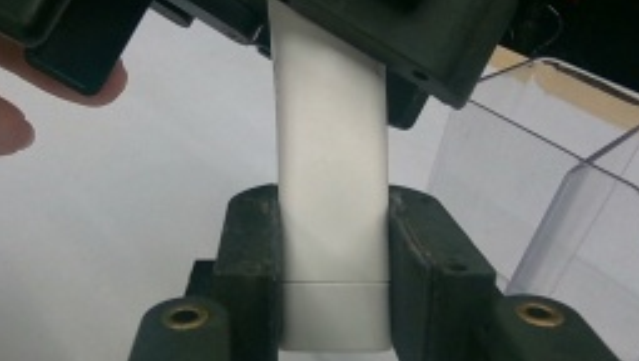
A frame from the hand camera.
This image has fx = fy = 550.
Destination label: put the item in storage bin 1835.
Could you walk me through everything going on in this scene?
A smooth white rectangular object with a seam near one end sits between two dark gripper jaws, with more dark parts at the top of the view. Fingertips show at the left edge, and a clear plastic container stands on the right. The surface behind them is pale and plain.
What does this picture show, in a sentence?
It shows a close-up of a white rectangular object between the dark jaws of a gripper, with fingertips on the left and a clear plastic container on the right.
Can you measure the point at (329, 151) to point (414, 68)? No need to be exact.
2 cm or so.
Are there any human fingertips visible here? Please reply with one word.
Yes
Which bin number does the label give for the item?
Bin 1835
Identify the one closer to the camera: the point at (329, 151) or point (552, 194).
The point at (329, 151) sits closer.
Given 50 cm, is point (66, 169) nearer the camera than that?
Yes
